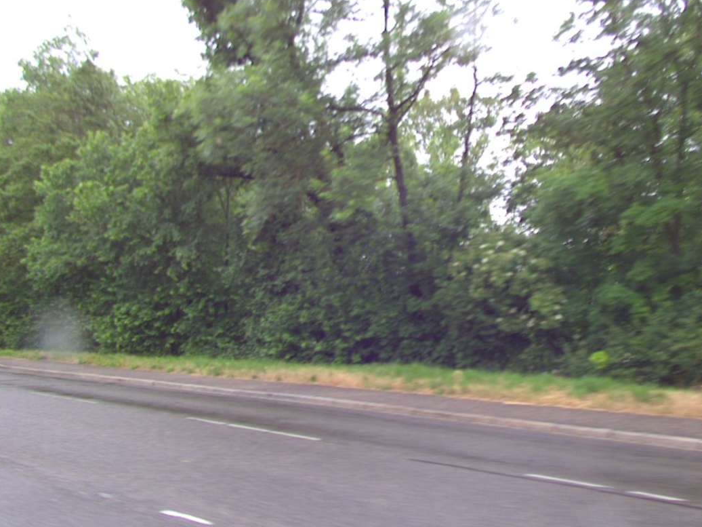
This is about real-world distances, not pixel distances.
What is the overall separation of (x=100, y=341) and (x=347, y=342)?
11.6m

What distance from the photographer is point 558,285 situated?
50.3ft

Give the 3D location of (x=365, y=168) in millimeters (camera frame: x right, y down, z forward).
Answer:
(326, -1995, 14877)

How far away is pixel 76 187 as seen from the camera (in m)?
26.0

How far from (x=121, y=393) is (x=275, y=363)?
4.05 metres

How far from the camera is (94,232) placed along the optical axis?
25.4 metres

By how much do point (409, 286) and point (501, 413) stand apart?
6.69 m

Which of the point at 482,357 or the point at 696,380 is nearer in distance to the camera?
the point at 696,380

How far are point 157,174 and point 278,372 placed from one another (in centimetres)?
869

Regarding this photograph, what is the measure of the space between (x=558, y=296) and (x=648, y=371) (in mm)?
2432

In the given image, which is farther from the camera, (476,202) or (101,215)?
(101,215)

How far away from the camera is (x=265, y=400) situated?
14.3 m

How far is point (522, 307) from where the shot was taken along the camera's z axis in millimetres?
15461

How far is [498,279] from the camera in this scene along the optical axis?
15.0 metres

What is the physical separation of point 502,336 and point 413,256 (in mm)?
3356

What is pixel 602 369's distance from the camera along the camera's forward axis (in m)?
13.9

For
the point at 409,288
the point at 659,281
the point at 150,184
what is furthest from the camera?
the point at 150,184

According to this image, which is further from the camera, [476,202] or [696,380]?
[476,202]

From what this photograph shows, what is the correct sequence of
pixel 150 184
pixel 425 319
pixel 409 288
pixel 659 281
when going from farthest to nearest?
pixel 150 184 > pixel 425 319 > pixel 409 288 > pixel 659 281

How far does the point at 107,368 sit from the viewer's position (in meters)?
23.1

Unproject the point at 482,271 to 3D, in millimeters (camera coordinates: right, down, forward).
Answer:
(2964, 190, 15170)

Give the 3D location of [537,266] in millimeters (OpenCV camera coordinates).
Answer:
(4108, 70, 14782)

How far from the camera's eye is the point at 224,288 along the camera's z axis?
21.8 meters
